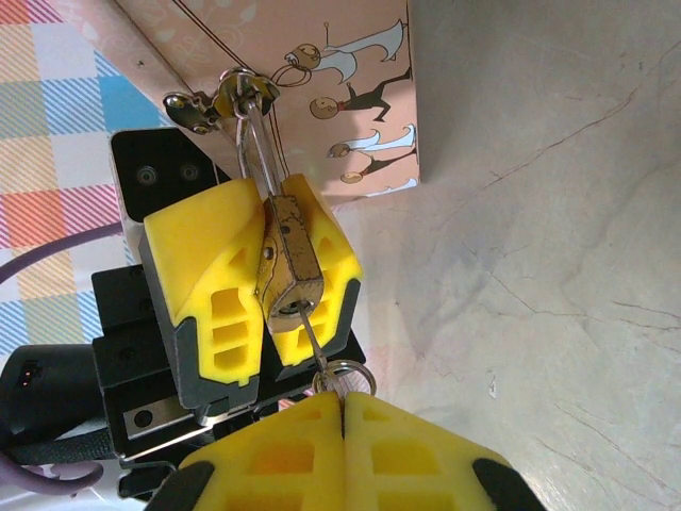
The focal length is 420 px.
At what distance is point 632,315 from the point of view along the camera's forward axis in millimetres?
105

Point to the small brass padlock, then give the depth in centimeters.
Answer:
[289,270], 9.5 centimeters

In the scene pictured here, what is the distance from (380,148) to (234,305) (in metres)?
0.102

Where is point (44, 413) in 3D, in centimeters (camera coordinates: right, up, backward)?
(-13.4, -7.2, -19.0)

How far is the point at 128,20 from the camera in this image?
104 millimetres

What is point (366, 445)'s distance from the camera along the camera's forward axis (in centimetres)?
6.8

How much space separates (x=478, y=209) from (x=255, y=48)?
109 millimetres

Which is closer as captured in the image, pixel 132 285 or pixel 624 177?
pixel 624 177

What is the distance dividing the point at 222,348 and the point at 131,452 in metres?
0.061

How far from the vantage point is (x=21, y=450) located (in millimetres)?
189

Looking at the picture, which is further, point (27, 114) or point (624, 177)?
point (27, 114)

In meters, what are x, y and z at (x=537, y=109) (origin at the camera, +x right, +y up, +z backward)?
(0.064, 0.047, -0.131)

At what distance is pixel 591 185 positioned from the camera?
0.113 metres

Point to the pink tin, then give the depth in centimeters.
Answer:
(319,64), 12.7 centimeters

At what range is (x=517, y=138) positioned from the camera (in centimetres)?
14.3

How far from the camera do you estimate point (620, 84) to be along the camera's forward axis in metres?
0.100

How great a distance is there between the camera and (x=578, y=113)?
0.375ft

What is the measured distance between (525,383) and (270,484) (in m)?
0.129

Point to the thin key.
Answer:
[320,360]

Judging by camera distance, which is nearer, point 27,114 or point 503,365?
point 503,365
